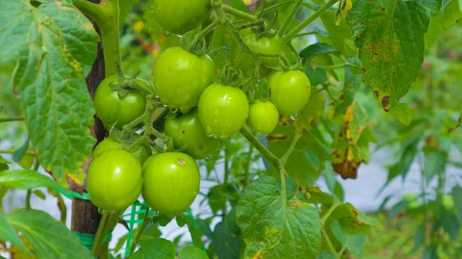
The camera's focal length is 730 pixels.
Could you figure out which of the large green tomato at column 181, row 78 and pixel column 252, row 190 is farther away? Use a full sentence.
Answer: Of the two, the large green tomato at column 181, row 78 and pixel column 252, row 190, the farther is pixel column 252, row 190.
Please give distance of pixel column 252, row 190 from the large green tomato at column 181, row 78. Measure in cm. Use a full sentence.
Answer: The Euclidean distance from pixel column 252, row 190 to the large green tomato at column 181, row 78 measures 19.1 cm.
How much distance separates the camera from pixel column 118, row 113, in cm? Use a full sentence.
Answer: From the viewpoint of this photo, pixel column 118, row 113 is 72.4 cm away.
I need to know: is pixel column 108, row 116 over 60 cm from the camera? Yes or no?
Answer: Yes
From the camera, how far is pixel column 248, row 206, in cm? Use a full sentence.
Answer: Pixel column 248, row 206 appears at a camera distance of 81.1 cm.
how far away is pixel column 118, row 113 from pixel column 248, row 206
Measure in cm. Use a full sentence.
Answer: From pixel column 248, row 206 to pixel column 118, row 113 it is 18.6 cm.
